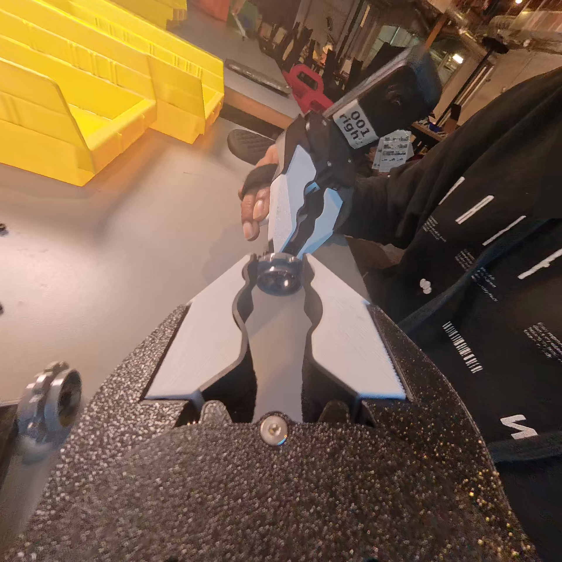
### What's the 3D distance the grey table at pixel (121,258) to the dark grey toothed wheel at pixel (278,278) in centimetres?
Around 17.1 cm.

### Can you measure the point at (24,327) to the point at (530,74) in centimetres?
Around 677.7 cm.

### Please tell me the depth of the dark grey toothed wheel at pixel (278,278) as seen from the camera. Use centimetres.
Around 14.7 cm.

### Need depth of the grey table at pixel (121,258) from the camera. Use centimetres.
Around 22.5 cm.

